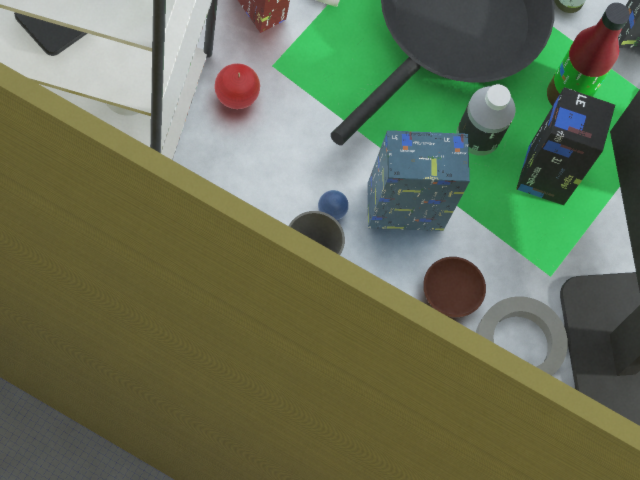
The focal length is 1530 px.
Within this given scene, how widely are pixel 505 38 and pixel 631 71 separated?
7.13 inches

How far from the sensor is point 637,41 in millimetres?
2107

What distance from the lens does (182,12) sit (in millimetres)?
1709

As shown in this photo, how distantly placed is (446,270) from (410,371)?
0.517 metres

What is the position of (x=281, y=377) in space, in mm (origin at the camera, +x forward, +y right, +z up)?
(1710, -43, -154)

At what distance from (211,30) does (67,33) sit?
331 millimetres

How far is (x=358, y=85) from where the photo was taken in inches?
80.92

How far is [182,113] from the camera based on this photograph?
2004mm

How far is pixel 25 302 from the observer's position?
2030 mm

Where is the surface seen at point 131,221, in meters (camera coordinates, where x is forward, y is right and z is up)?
(1.517, -0.187, 0.018)

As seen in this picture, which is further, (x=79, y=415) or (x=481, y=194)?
(x=79, y=415)

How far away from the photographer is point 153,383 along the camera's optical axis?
2045mm

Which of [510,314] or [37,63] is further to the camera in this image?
[510,314]

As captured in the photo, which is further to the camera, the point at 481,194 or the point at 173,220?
the point at 481,194

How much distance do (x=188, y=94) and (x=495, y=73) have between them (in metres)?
0.417

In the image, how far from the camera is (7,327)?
221.5 cm

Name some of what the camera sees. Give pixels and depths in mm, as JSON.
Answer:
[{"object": "bottle", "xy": [487, 119], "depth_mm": 1953}]

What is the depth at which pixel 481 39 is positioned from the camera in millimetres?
2096
